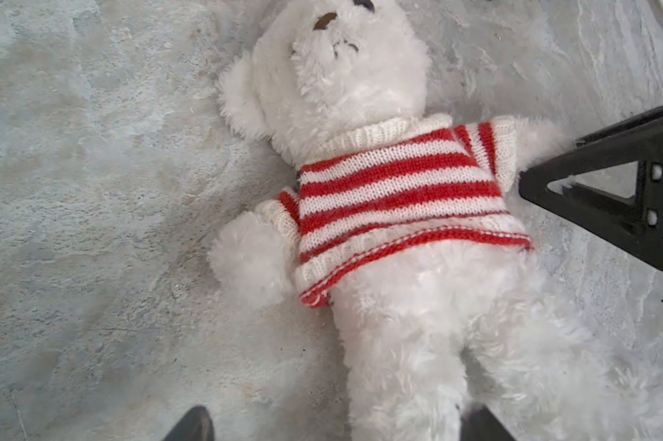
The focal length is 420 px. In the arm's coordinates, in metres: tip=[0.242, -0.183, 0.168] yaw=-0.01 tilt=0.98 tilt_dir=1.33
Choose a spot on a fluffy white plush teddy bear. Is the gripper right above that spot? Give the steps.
Fluffy white plush teddy bear: pixel (396, 237)
Where the gripper would land: (237, 422)
Error right in the picture ≈ 0.060 m
Error up in the picture ≈ 0.077 m
Picture right, in the arm's axes = (cos(yaw), sin(yaw)) = (cos(-0.01), sin(-0.01)) = (1.000, -0.010)
Picture up, in the arm's axes = (-sin(yaw), cos(yaw)) = (0.010, 1.000)
Move = error right · picture right + error up · picture up = 0.060 · (1.000, -0.010) + 0.077 · (0.010, 1.000) = (0.061, 0.076) m
Goal = tip + move = (0.242, -0.183) + (0.061, 0.076) = (0.303, -0.107) m
Distance to move = √(0.061² + 0.076²) = 0.097 m
Lined up (within 0.02 m)? 0.097 ≥ 0.02, so no
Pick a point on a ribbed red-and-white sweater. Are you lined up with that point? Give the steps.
Ribbed red-and-white sweater: pixel (404, 185)
Where the gripper would land: (237, 422)
Error right in the picture ≈ 0.066 m
Error up in the picture ≈ 0.104 m
Picture right, in the arm's axes = (cos(yaw), sin(yaw)) = (cos(-0.01), sin(-0.01)) = (1.000, -0.010)
Picture up, in the arm's axes = (-sin(yaw), cos(yaw)) = (0.010, 1.000)
Move = error right · picture right + error up · picture up = 0.066 · (1.000, -0.010) + 0.104 · (0.010, 1.000) = (0.067, 0.103) m
Goal = tip + move = (0.242, -0.183) + (0.067, 0.103) = (0.309, -0.080) m
Distance to move = √(0.067² + 0.103²) = 0.123 m
Lined up (within 0.02 m)? 0.123 ≥ 0.02, so no
